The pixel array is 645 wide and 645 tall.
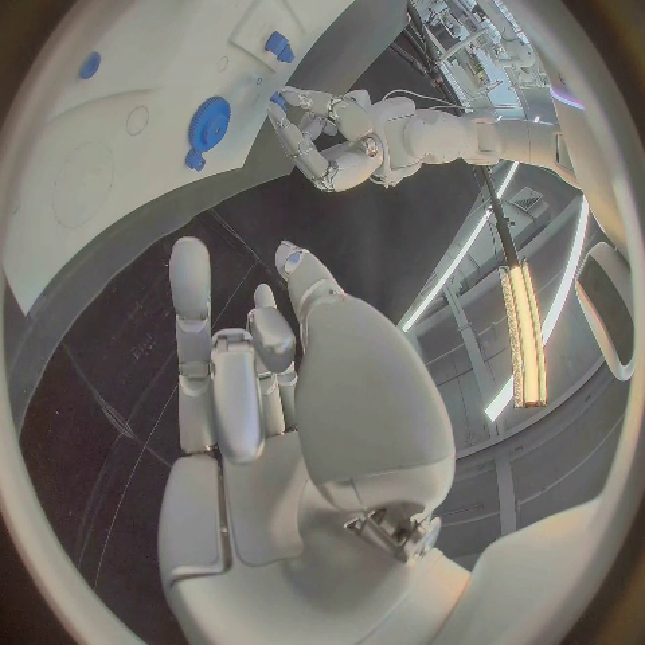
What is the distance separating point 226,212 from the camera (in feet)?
2.665

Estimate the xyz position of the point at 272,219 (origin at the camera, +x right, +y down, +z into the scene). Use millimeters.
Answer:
(-228, -423, 867)

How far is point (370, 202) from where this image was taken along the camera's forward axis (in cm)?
79.5

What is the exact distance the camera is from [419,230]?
875 mm

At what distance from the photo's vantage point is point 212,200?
0.299 m

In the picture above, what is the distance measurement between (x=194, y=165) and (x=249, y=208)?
743 mm

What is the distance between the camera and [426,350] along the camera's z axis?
2742 millimetres

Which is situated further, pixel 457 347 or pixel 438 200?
pixel 457 347

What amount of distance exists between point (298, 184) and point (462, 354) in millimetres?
2800

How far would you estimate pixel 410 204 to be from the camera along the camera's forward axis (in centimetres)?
78.5

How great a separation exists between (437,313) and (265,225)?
112.99 inches

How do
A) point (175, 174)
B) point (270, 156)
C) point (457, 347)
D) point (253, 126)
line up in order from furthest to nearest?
1. point (457, 347)
2. point (270, 156)
3. point (253, 126)
4. point (175, 174)

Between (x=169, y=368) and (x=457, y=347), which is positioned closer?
(x=169, y=368)

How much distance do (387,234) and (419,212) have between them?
0.205 meters

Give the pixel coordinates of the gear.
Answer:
[208,124]

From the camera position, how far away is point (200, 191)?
240 millimetres

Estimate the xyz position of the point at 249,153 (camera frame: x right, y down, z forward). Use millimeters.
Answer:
(-137, -275, 296)

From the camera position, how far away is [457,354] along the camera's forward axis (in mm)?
2231
